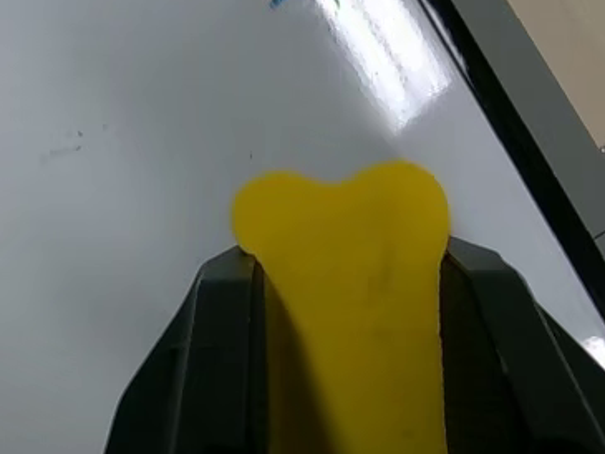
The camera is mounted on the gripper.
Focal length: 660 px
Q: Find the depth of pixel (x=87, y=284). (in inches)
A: 5.0 inches
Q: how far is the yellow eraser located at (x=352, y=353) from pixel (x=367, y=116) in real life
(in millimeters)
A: 49 millimeters
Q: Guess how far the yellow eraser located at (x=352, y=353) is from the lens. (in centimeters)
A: 8.7 centimeters
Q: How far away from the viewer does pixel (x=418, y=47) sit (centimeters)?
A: 11.8 centimeters
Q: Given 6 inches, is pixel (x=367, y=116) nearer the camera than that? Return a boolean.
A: true
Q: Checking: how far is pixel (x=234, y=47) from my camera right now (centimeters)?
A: 12.3 centimeters
